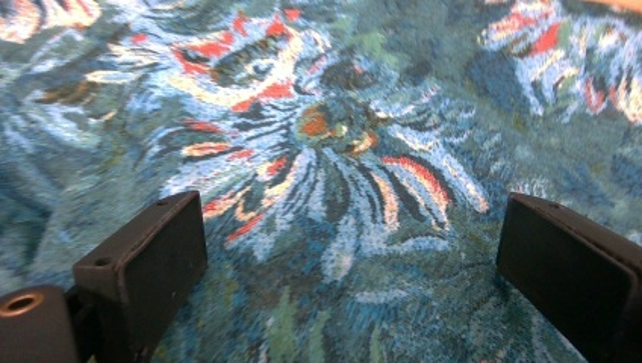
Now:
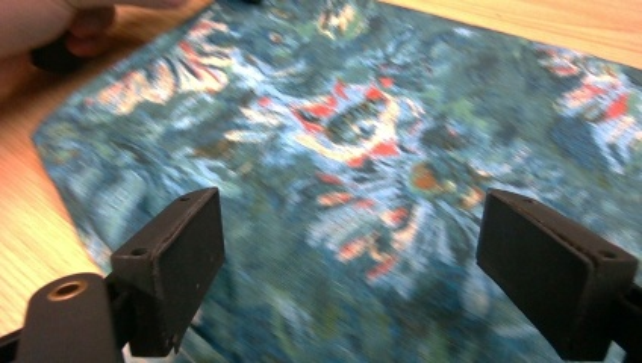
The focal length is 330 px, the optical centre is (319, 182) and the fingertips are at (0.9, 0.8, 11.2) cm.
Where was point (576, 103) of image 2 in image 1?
[501, 35]
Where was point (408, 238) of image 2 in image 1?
[279, 191]
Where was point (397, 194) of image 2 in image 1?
[280, 141]
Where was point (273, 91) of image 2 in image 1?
[152, 27]
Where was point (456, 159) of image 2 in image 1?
[356, 100]
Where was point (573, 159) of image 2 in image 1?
[490, 99]
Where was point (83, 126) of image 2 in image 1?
out of view
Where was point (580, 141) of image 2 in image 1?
[501, 78]
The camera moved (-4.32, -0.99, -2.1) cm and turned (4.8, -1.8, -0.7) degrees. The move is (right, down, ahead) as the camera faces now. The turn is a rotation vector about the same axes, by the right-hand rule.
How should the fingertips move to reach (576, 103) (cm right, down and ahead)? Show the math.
In image 1: (501, 35)
Lens distortion: small
Without the rotation = (501, 35) rotated by (-4.8, 1.8, 0.7) degrees = (510, 67)
Shift in x = 510 - 576 = -66 px
Pixels from centre = 510 - 319 = 191 px
Depth = (focal length · move right - pixels from centre · move ahead) / shift = (330 · (-4.32) - 191 · (-2.1)) / (-66) = (-1425.6 - (-401.1)) / (-66) = -1024.5 / (-66) = 15.5 cm
Right of the camera ≈ 12.2 cm
Down from the camera ≈ -3.8 cm
Offset = (right, down, depth) - fingertips = (12.2, -3.8, 15.5) - (0.9, 0.8, 11.2) = (11.3, -4.6, 4.3) cm
Would closing now pinch that exact spot? no
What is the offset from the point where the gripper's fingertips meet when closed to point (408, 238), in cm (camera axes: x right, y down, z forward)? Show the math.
In image 1: (279, 191)
Lens distortion: small
Without the rotation = (279, 191) rotated by (-4.8, 1.8, 0.7) degrees = (289, 218)
Shift in x = 289 - 408 = -119 px
Pixels from centre = 289 - 319 = -30 px
Depth = (focal length · move right - pixels from centre · move ahead) / shift = (330 · (-4.32) - (-30) · (-2.1)) / (-119) = (-1425.6 - 63) / (-119) = -1488.6 / (-119) = 12.5 cm
Right of the camera = (x - centre x) · depth / focal length = (408 - 319) · 12.5 / 330 = 3.4 cm
Down from the camera = (y - centre y) · depth / focal length = (238 - 182) · 12.5 / 330 = 2.1 cm
Offset = (right, down, depth) - fingertips = (3.4, 2.1, 12.5) - (0.9, 0.8, 11.2) = (2.5, 1.3, 1.3) cm
Would closing now pinch that exact spot? maybe
